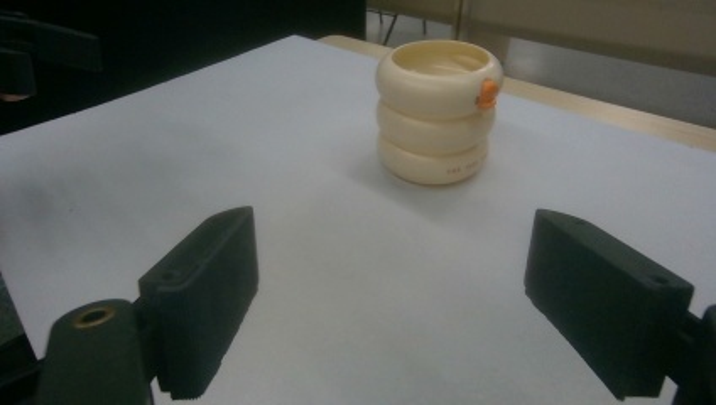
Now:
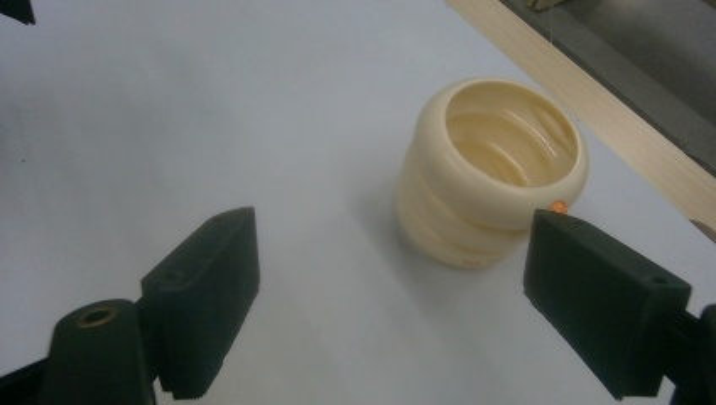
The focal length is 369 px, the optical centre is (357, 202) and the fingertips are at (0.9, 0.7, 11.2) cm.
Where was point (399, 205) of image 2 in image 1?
[383, 154]
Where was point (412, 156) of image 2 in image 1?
[380, 106]
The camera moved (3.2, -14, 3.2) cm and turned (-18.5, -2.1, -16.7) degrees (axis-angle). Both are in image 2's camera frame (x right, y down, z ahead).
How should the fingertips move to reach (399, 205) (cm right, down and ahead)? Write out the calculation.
In image 1: (383, 154)
Lens distortion: small
Corrected for the turn = (383, 154) rotated by (18.5, 2.1, 16.7) degrees = (432, 37)
Parallax in y = 37 - 205 = -168 px
Pixels from centre = 37 - 202 = -165 px
Depth = (focal length × move down - pixels from centre × move ahead) / parallax = (369 × (-14) - (-165) × 3.2) / (-168) = (-5166 - (-528)) / (-168) = -4638 / (-168) = 27.6 cm
Right of the camera = (x - centre x) × depth / focal length = (399 - 357) × 27.6 / 369 = 3.1 cm
Down from the camera = (y - centre y) × depth / focal length = (205 - 202) × 27.6 / 369 = 0.2 cm
From the fingertips = (right, down, depth) - fingertips = (3.1, 0.2, 27.6) - (0.9, 0.7, 11.2) = (2.2, -0.5, 16.4) cm
Between the fingers? no
